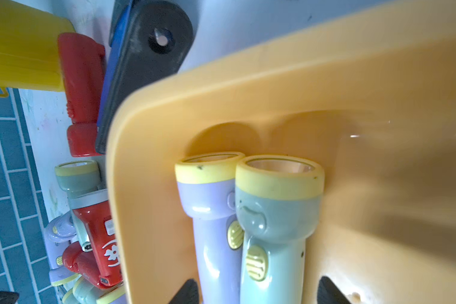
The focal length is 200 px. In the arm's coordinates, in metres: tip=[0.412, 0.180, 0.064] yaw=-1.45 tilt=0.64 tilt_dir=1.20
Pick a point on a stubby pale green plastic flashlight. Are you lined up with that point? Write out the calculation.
Stubby pale green plastic flashlight: at (273, 233)
Going straight down, the gripper lands at: (263, 275)
Gap right in the picture ~ 0.006 m
Gap up in the picture ~ 0.023 m
Picture right, in the arm's axes = (cos(yaw), sin(yaw)) = (cos(-1.45), sin(-1.45)) = (0.121, -0.993)
Picture up, in the arm's axes = (-sin(yaw), cos(yaw)) = (0.993, 0.121)
Move = gap right * picture right + gap up * picture up = 0.006 * (0.121, -0.993) + 0.023 * (0.993, 0.121) = (0.024, -0.003) m
Target = tip + move = (0.412, 0.180) + (0.024, -0.003) = (0.436, 0.177) m
Length of the move = sqrt(0.024**2 + (-0.003)**2) = 0.024 m
Lined up (within 0.02 m)? 0.024 >= 0.02, so no
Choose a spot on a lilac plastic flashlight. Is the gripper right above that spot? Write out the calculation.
Lilac plastic flashlight: at (211, 221)
Going straight down, the gripper lands at: (263, 275)
Gap right in the picture ~ -0.040 m
Gap up in the picture ~ 0.017 m
Picture right, in the arm's axes = (cos(yaw), sin(yaw)) = (cos(-1.45), sin(-1.45)) = (0.121, -0.993)
Picture up, in the arm's axes = (-sin(yaw), cos(yaw)) = (0.993, 0.121)
Move = gap right * picture right + gap up * picture up = -0.040 * (0.121, -0.993) + 0.017 * (0.993, 0.121) = (0.012, 0.042) m
Target = tip + move = (0.412, 0.180) + (0.012, 0.042) = (0.424, 0.222) m
Length of the move = sqrt(0.012**2 + 0.042**2) = 0.044 m
Lined up (within 0.02 m)? 0.044 >= 0.02, so no
